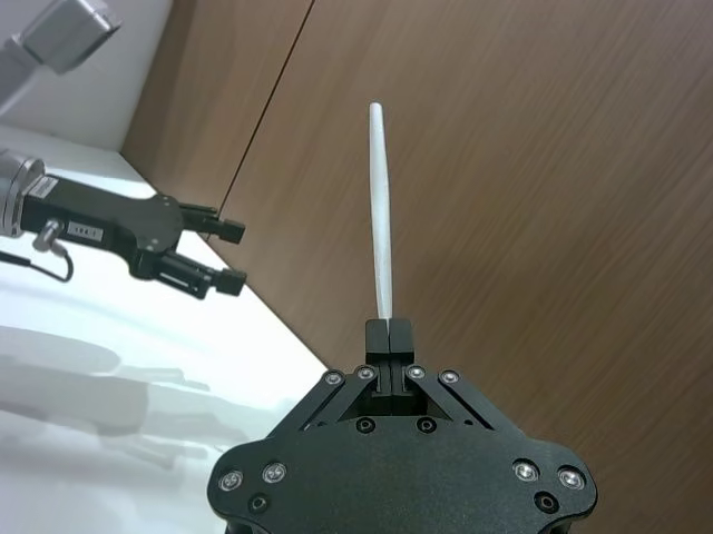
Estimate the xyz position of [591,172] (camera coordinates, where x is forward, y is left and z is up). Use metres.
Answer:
(0.425, -0.227, 0.092)

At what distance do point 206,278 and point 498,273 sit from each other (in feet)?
0.990

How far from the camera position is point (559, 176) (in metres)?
0.440

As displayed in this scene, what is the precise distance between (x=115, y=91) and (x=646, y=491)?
1.090 m

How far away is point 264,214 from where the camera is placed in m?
0.681

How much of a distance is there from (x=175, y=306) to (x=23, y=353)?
0.187m

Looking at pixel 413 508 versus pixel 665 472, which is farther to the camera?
pixel 665 472

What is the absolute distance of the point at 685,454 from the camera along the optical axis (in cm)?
37.0

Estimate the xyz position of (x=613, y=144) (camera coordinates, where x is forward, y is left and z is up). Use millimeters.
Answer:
(416, -244, 118)

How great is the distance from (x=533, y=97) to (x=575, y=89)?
0.134 feet

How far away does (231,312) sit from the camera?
61.5 cm

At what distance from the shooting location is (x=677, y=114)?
0.388 meters

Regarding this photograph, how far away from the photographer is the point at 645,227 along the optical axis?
397 mm

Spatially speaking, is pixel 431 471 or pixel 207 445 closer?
pixel 431 471

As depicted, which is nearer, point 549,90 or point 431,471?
point 431,471

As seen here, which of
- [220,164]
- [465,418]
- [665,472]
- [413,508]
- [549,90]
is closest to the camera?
[413,508]

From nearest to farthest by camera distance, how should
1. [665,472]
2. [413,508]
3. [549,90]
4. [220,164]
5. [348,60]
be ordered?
[413,508] → [665,472] → [549,90] → [348,60] → [220,164]

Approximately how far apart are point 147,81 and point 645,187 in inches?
37.87

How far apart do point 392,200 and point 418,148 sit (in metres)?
0.070

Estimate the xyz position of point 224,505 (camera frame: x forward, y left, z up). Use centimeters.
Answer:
(10.2, 3.1, -5.6)

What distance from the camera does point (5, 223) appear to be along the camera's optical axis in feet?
0.913

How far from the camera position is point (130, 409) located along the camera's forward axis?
1.300ft

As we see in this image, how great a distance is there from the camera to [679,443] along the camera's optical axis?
14.69 inches
